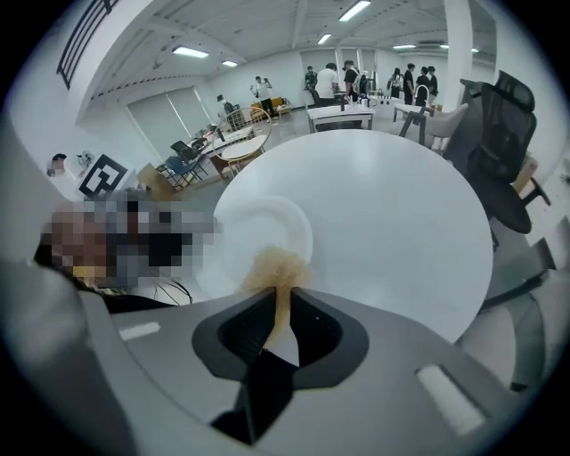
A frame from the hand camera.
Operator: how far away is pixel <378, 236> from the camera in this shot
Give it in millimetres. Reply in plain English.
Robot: 148 mm or so.
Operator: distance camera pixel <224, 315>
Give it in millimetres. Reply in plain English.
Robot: Approximately 61 mm.
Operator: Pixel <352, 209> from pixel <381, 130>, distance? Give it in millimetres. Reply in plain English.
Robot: Around 3326 mm.
